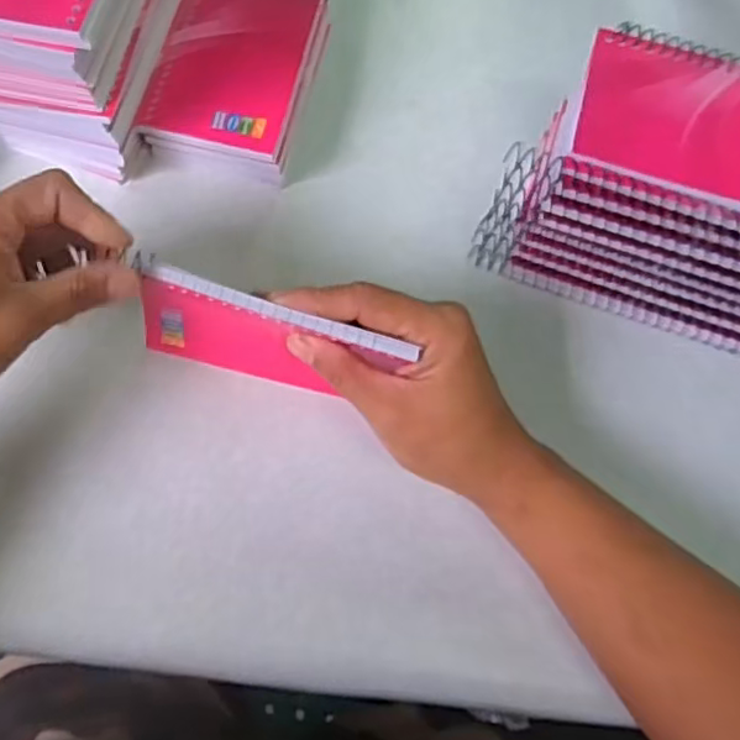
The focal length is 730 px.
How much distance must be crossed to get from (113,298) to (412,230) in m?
0.19

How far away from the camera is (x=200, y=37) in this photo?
1.287 feet

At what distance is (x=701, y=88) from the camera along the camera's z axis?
0.36 metres

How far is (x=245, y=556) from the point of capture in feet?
1.21

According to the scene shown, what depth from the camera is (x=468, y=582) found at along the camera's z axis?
0.38 m

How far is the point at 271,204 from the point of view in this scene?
0.41 m

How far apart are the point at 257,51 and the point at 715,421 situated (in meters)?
0.31

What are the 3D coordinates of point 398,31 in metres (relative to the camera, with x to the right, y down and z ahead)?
(0.020, -0.227, 0.465)

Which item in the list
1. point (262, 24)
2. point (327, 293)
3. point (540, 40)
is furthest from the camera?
point (540, 40)

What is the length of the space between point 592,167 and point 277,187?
167 millimetres

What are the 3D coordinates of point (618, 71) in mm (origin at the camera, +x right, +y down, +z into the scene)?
(118, -147, 359)

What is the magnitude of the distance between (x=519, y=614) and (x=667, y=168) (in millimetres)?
210

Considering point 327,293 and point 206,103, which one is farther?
point 206,103

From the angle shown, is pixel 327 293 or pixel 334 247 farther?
pixel 334 247

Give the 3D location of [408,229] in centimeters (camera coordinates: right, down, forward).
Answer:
(2.0, -8.3, 42.1)

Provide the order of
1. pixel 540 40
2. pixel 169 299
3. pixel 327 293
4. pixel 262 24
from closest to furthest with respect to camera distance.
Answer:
pixel 327 293 < pixel 169 299 < pixel 262 24 < pixel 540 40

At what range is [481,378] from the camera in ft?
1.11

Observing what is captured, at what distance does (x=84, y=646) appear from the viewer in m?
0.35

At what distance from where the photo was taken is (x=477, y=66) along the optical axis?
45.9 cm

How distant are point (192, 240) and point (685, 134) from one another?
251mm

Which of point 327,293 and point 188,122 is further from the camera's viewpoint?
point 188,122

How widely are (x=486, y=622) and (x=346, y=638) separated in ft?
0.20

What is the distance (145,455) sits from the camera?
1.216ft
